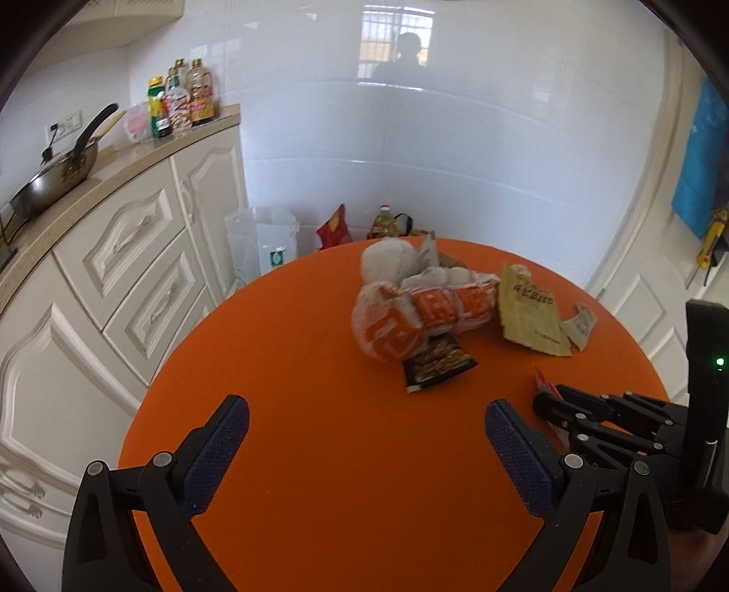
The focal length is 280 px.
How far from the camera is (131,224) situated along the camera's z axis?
537mm

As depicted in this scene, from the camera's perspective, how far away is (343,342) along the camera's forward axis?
0.24 meters

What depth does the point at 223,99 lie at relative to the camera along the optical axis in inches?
29.48

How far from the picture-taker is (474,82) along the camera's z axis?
2.280ft

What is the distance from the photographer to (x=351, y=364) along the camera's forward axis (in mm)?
230

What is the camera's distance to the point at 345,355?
234 millimetres

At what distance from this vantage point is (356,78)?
74.5 centimetres

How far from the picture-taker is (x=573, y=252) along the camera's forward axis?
1.08m

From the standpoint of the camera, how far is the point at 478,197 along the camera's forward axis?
3.291 ft
